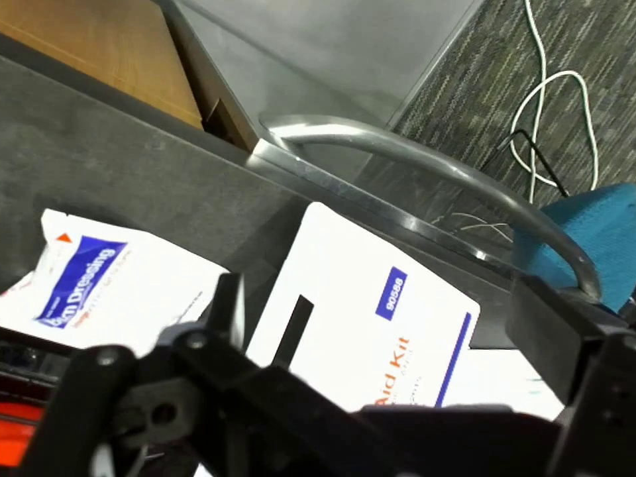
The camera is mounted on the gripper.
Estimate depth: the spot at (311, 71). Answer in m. Somewhere near 1.181 m.
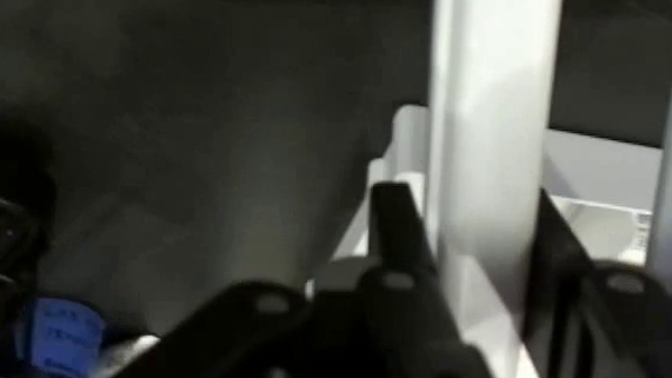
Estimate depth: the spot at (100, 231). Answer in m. Somewhere near 0.471 m.
